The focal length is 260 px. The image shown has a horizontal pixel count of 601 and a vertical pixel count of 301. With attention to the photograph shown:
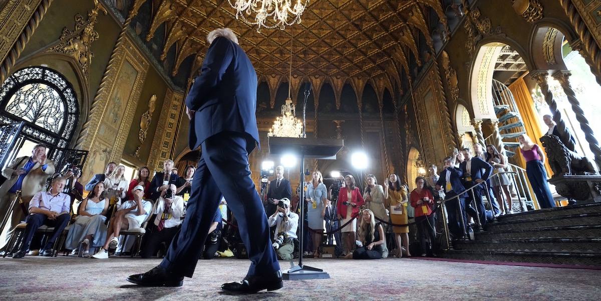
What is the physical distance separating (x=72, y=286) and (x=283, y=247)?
3.24m

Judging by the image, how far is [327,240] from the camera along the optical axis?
6211 mm

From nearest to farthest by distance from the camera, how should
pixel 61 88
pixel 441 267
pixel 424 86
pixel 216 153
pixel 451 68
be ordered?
pixel 216 153 < pixel 441 267 < pixel 61 88 < pixel 451 68 < pixel 424 86

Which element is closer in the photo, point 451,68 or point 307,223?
point 307,223

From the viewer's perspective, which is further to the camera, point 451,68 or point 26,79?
point 451,68

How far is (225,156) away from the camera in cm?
126

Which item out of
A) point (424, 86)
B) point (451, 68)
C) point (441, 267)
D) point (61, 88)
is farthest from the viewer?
point (424, 86)

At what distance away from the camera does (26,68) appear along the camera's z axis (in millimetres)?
5816

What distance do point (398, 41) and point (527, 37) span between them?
6151 millimetres

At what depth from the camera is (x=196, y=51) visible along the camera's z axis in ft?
39.0

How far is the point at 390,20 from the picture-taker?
33.7 ft

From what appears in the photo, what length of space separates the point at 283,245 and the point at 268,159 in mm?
8200

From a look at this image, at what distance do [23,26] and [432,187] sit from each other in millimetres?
9118

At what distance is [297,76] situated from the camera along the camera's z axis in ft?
44.6

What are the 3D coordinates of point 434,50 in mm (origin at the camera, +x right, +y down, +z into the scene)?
(4639, -3460, 9070)

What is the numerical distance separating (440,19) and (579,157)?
6068mm

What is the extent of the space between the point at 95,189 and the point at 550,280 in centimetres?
543

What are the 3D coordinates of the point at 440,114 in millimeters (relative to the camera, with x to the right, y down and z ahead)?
(4639, -1203, 8680)

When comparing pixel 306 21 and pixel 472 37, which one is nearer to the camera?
pixel 472 37

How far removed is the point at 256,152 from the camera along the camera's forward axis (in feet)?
40.3

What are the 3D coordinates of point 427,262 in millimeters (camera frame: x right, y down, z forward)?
(1592, 1404, 3285)

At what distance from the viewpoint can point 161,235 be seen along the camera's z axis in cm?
403

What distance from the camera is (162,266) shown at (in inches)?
48.7
